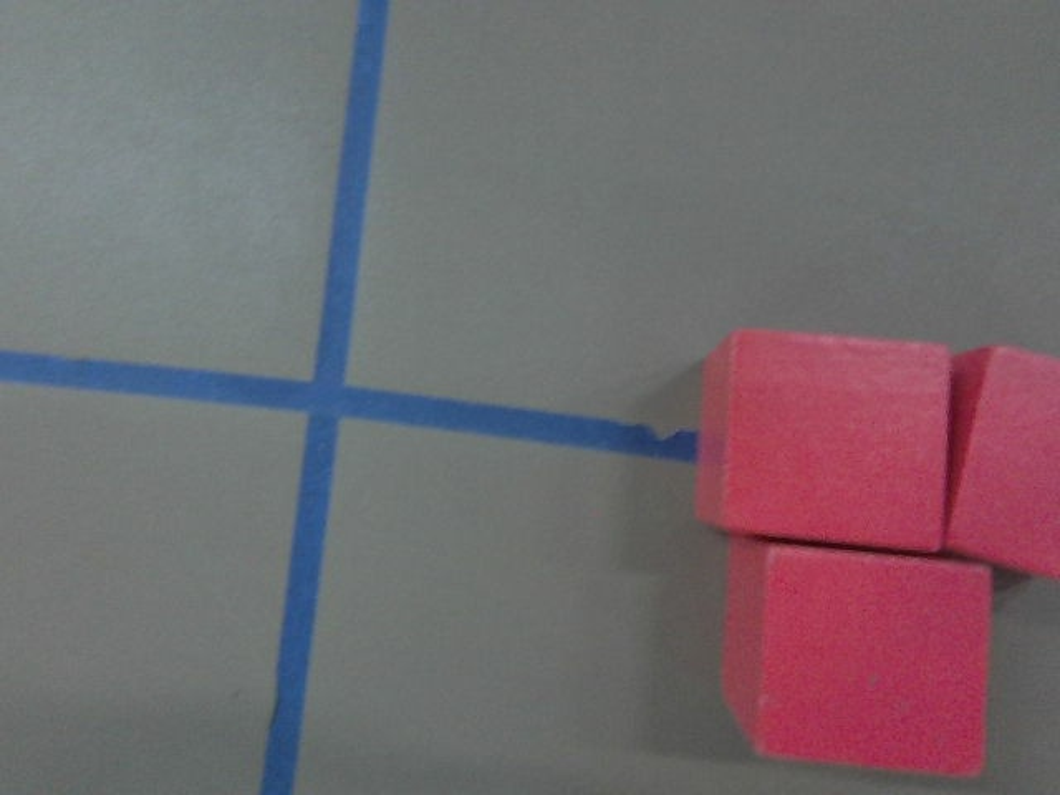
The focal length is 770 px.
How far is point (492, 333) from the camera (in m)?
0.238
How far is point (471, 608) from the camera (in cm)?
23.3
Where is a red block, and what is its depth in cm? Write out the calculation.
Position in the image: (1006, 388)
Edges: (1002, 348), (1002, 565)
Size in the image = 565 - 348 = 217 px
True size ≈ 5.1 cm
Distance = focal length × true size / size in the image = 770 × 5.1 / 217 = 18.1 cm
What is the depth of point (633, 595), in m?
0.230
